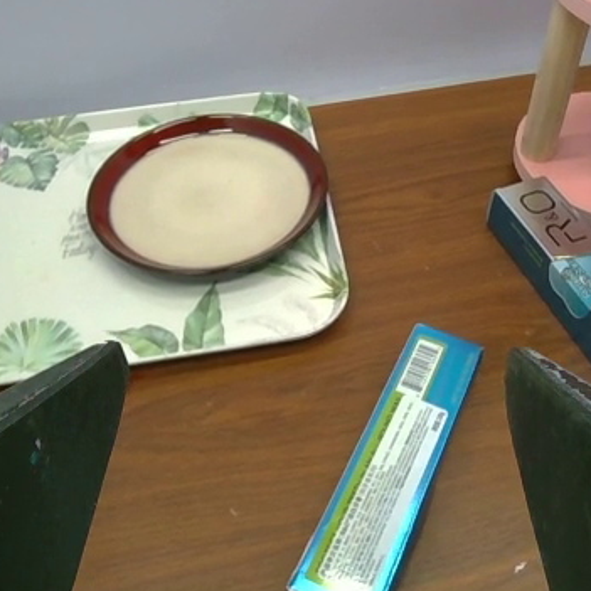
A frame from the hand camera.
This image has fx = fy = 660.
The teal-blue carton at (344, 581) is located 239 millimeters from the end effector's fingertips.
